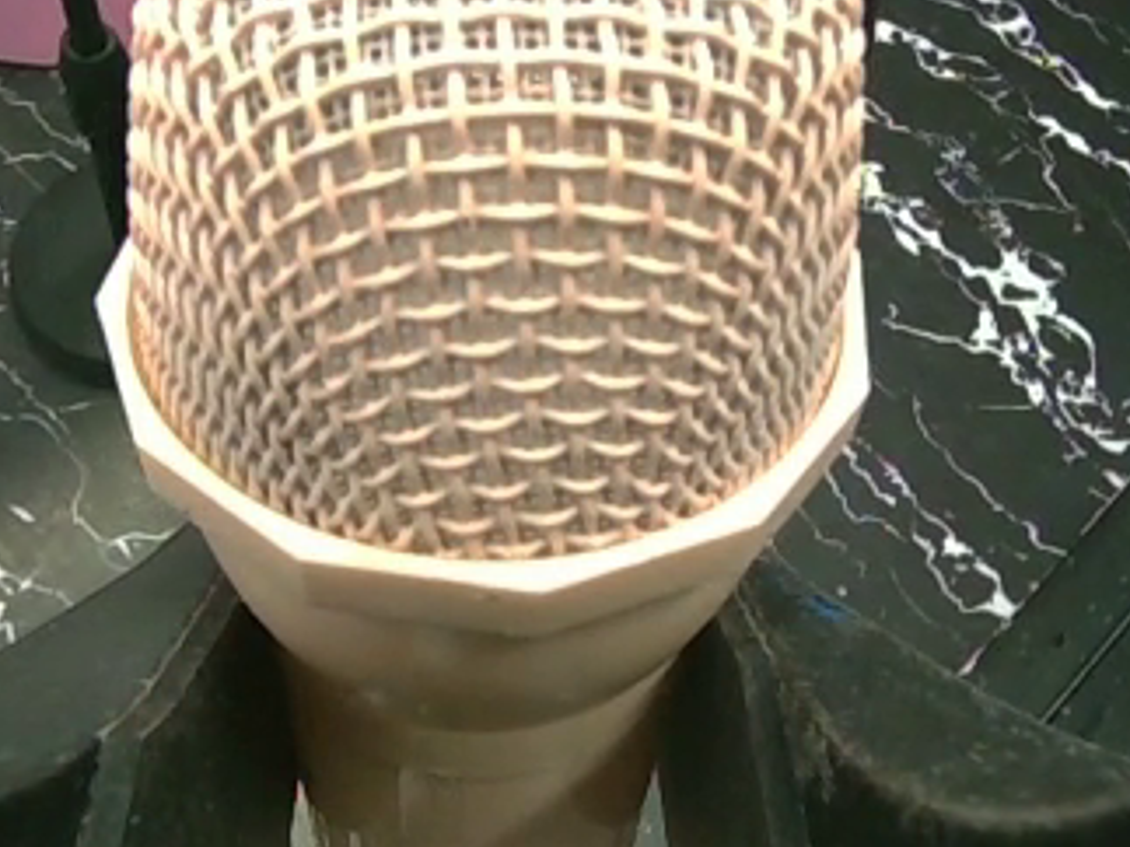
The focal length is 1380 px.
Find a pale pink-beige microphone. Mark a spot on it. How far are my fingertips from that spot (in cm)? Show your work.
Where the fingertips would meet: pixel (481, 494), depth ≈ 14.9 cm
Pale pink-beige microphone: pixel (481, 306), depth ≈ 7.8 cm
Ahead = object depth − fingertip depth = 7.8 − 14.9 = -7.1 cm
Right of the fingertips ≈ 0.1 cm
Down from the fingertips ≈ -1.9 cm
Total distance = √(ahead² + right² + down²) = √((-7.1)² + 0.1² + (-1.9)²) = 7.4 cm
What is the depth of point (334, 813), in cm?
12.1
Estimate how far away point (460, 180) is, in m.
0.07
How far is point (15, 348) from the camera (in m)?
0.56
